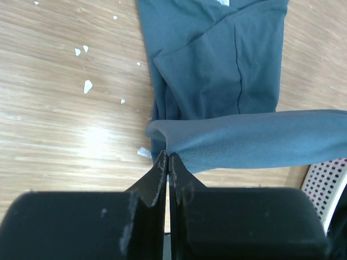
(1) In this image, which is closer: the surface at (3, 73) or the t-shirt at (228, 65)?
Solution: the surface at (3, 73)
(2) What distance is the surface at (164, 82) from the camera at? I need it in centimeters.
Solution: 29.4 centimeters
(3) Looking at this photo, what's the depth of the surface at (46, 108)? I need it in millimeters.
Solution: 254 millimeters
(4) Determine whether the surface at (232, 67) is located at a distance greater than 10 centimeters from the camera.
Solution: yep
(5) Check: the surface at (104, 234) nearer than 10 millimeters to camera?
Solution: nope
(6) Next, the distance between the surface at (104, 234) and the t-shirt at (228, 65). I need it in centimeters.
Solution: 32.2 centimeters
